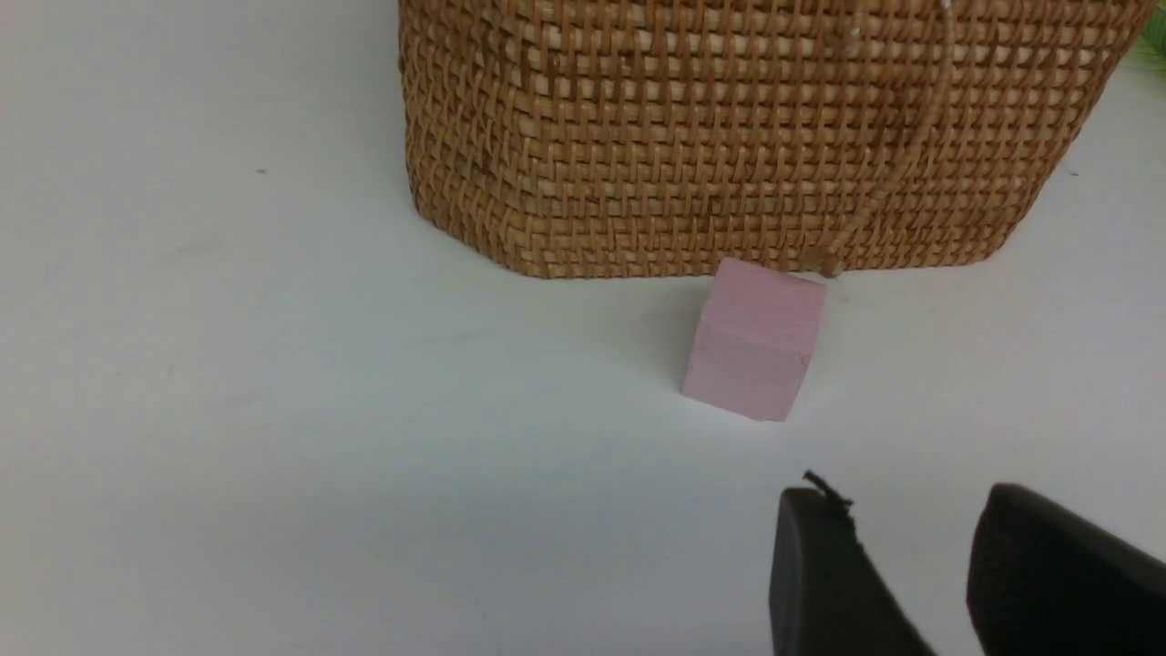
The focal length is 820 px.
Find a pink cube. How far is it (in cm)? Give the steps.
Position in the image: (762, 306)
Edges: (734, 412), (774, 272)
Size in pixels = √((774 - 734)² + (412 - 272)²) = 146 px
True size ≈ 4.6 cm
Depth = focal length · true size / size in pixels = 820 · 4.6 / 146 = 25.8 cm
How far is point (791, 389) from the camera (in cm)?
25.3
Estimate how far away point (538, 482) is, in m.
0.24
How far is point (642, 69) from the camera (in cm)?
24.5
